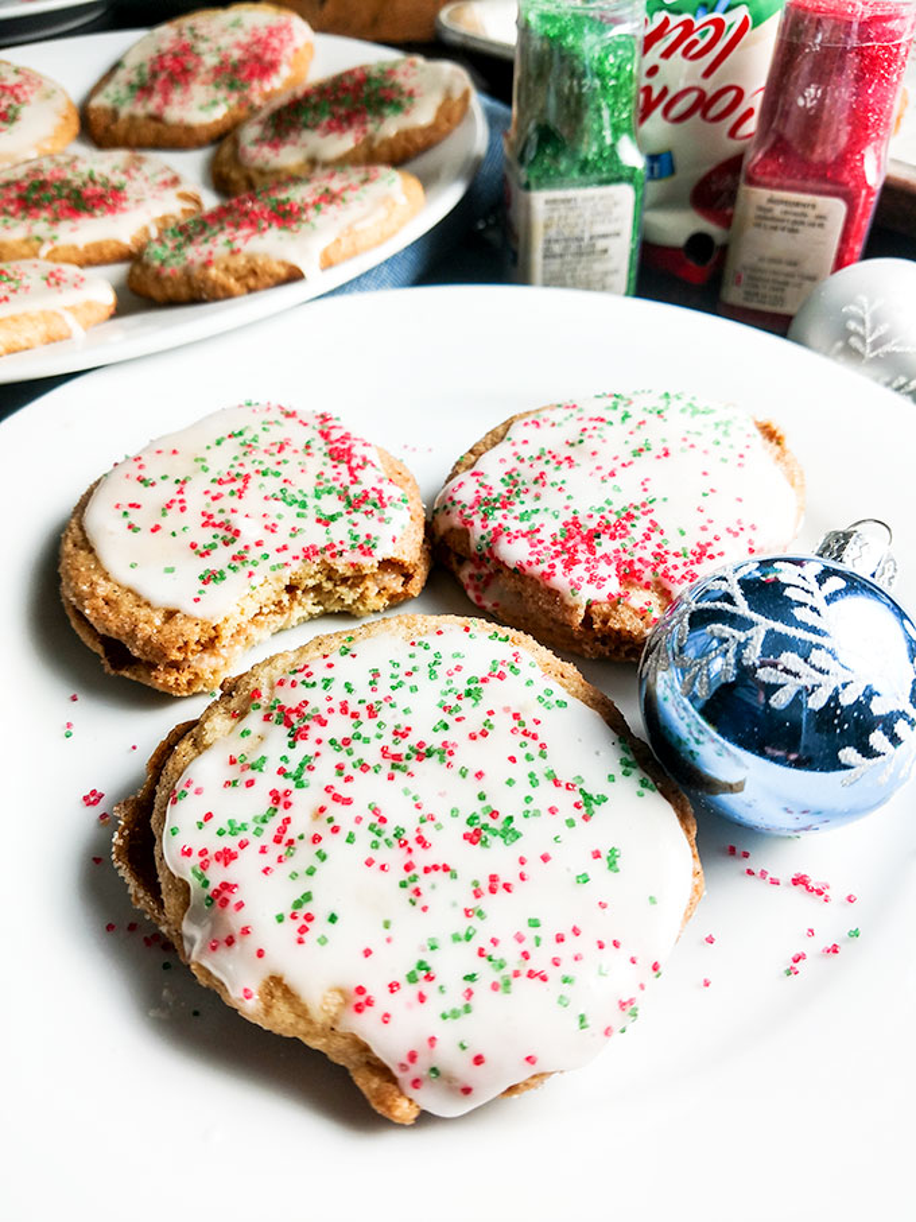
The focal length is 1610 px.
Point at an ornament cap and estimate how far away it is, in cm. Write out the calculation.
Pixel: (862, 550)
Opposite edges: (826, 534), (896, 566)
Size in the image = √((896 − 826)² + (566 − 534)²) = 77 px
Real size ≈ 1.2 cm
Distance from the camera = focal length × real size ÷ size in the image = 1610 × 1.2 ÷ 77 = 25.1 cm
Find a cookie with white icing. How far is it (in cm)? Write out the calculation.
Pixel: (416, 858)
Opposite edges: (138, 794), (683, 923)
Size in the image = √((683 − 138)² + (923 − 794)²) = 560 px
Real size ≈ 8.0 cm
Distance from the camera = focal length × real size ÷ size in the image = 1610 × 8.0 ÷ 560 = 23.0 cm
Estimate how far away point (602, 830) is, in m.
0.234
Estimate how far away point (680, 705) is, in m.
0.235
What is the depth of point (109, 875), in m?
0.248
